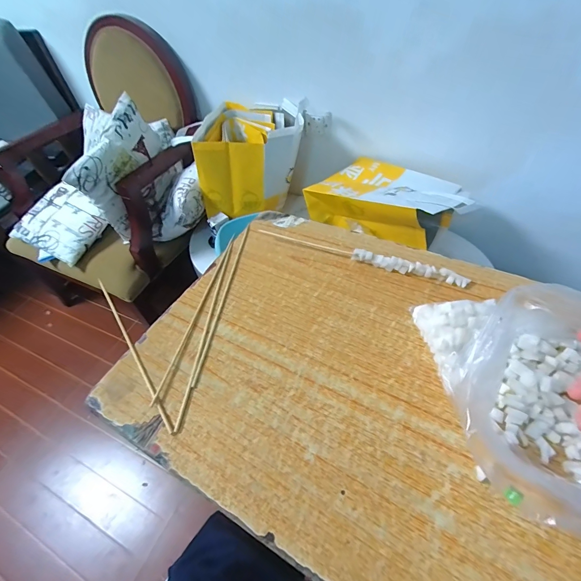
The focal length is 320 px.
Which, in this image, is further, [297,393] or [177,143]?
[177,143]

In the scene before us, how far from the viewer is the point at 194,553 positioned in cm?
44.0

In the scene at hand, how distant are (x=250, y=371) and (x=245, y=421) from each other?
57 mm

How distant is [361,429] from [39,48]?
204.2 centimetres

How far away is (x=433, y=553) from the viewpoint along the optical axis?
26.1 centimetres

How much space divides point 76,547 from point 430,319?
1.201m

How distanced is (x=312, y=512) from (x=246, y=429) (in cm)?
9.7

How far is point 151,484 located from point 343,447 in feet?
3.241

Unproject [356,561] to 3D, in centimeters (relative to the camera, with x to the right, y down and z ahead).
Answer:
(5.3, 22.0, 26.3)

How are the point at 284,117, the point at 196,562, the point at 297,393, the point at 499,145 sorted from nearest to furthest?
1. the point at 297,393
2. the point at 196,562
3. the point at 499,145
4. the point at 284,117

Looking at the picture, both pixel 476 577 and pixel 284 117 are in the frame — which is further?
pixel 284 117

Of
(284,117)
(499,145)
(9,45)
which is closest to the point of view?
(499,145)

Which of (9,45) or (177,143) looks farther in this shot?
(9,45)

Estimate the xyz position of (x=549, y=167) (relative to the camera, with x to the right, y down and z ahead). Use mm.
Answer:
(695, -331, 869)

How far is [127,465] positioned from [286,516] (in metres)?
1.034

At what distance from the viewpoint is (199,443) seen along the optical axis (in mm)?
334

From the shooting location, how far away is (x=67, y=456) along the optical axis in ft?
3.652

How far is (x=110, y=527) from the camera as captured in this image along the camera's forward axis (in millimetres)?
966

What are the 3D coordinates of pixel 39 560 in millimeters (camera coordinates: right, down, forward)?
(-676, 727, 872)

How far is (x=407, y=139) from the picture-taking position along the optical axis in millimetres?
988

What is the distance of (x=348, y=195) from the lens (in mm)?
841

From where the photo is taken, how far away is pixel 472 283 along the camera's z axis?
0.427 meters

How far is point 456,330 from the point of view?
0.354m
